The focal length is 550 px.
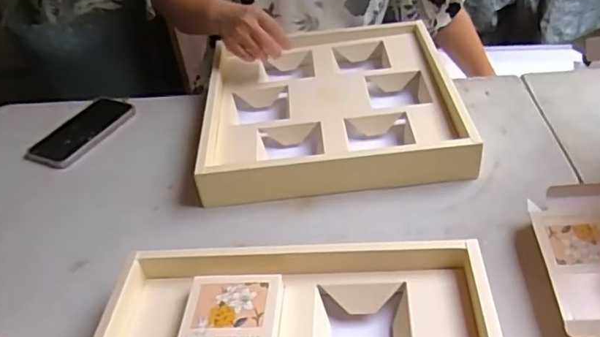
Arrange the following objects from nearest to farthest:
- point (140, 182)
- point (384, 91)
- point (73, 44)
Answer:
point (140, 182)
point (384, 91)
point (73, 44)

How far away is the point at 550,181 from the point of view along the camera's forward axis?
2.200 ft

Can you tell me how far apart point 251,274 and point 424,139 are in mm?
303

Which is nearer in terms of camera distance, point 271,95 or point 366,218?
point 366,218

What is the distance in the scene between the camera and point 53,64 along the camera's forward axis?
208.0 centimetres

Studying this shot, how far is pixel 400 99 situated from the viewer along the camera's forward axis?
84.4cm

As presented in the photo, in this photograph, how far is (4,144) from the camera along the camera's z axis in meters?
0.84

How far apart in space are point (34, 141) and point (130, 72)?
1.31 metres

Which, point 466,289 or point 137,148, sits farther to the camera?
point 137,148

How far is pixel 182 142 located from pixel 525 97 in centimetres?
52.3

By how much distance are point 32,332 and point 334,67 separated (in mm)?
566

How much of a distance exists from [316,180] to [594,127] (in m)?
0.40

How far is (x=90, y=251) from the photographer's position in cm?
65.8

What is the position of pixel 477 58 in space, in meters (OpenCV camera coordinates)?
(0.396, -0.246, 1.199)

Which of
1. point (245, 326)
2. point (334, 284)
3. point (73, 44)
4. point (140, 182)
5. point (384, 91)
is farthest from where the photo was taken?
point (73, 44)

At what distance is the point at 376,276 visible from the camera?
0.54 m

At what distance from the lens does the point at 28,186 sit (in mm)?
761

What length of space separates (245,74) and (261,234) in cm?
33.7

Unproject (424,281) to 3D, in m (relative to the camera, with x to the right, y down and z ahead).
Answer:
(0.120, 0.109, 0.521)

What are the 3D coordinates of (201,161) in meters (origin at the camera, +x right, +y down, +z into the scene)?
(-0.122, -0.009, 0.681)

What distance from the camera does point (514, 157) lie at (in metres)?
0.72

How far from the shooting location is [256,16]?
2.675 feet

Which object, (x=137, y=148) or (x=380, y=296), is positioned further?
(x=137, y=148)
